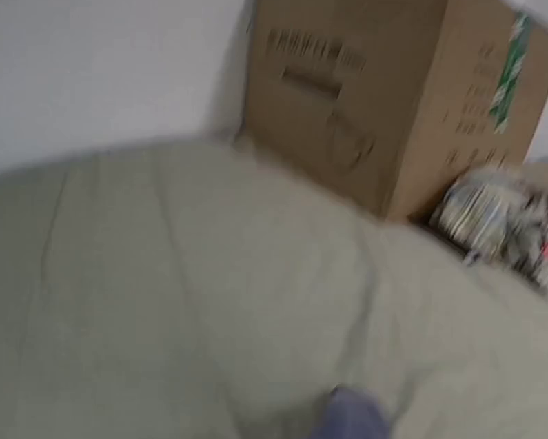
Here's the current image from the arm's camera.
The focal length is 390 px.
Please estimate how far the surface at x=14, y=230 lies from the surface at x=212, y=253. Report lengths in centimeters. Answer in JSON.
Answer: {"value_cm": 35.4}
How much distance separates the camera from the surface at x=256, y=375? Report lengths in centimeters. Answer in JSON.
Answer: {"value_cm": 37.8}
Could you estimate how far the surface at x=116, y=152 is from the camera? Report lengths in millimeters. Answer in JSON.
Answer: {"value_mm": 888}
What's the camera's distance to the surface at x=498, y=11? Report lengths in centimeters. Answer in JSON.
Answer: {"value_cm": 60.2}
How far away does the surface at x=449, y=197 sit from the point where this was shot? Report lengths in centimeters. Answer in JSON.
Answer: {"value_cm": 71.2}
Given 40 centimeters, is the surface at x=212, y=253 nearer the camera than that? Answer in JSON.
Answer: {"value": false}
